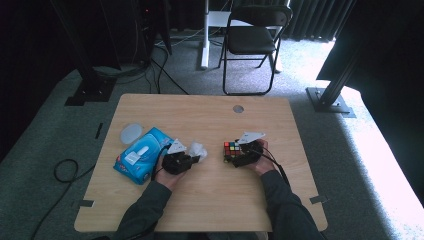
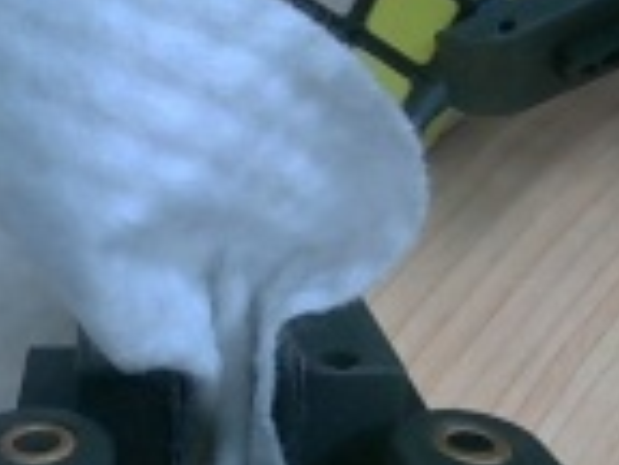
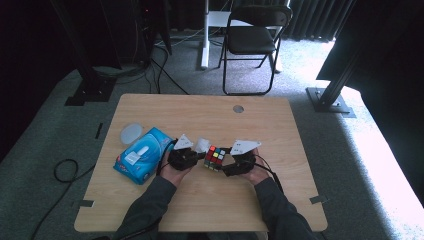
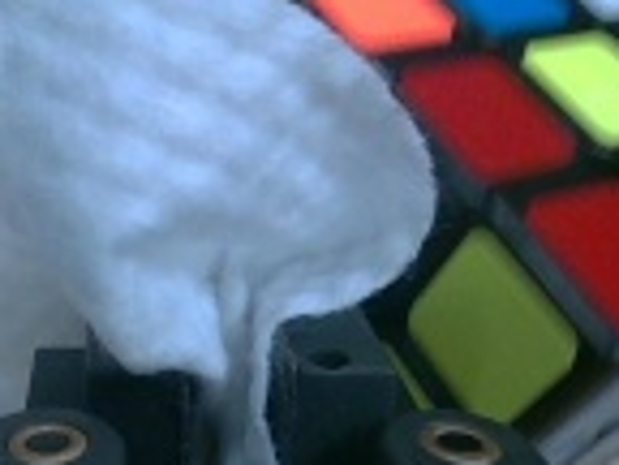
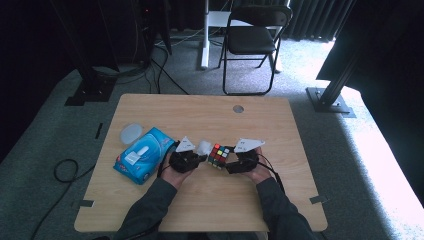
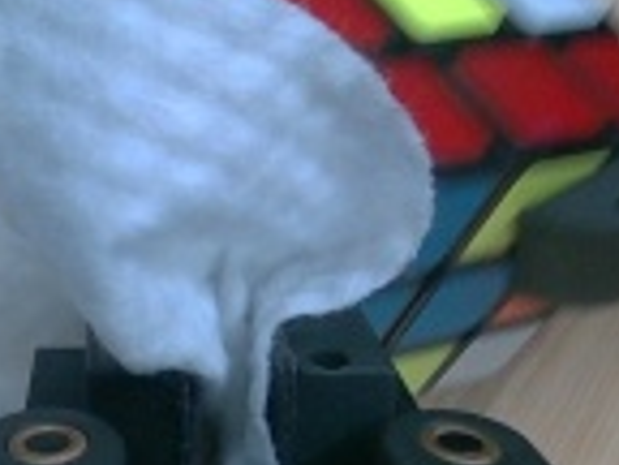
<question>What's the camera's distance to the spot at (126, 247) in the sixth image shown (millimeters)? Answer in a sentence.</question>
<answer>From the lens, the spot at (126, 247) in the sixth image shown is about 79 mm away.</answer>
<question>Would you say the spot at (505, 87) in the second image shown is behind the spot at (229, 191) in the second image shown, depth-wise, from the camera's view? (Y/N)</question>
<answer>Y</answer>
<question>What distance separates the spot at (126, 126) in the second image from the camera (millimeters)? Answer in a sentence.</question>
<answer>The z-distance from the camera to the spot at (126, 126) in the second image is 82 mm.</answer>
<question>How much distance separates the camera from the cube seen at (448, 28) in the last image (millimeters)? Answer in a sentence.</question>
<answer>From the look of it, the cube seen at (448, 28) in the last image is 120 mm from the camera.</answer>
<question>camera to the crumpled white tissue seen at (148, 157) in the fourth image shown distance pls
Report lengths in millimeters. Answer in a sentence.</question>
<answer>The depth of the crumpled white tissue seen at (148, 157) in the fourth image shown is 79 mm.</answer>
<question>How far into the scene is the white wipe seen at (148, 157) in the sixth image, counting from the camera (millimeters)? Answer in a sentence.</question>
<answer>Looking through the camera, the white wipe seen at (148, 157) in the sixth image is about 78 mm away.</answer>
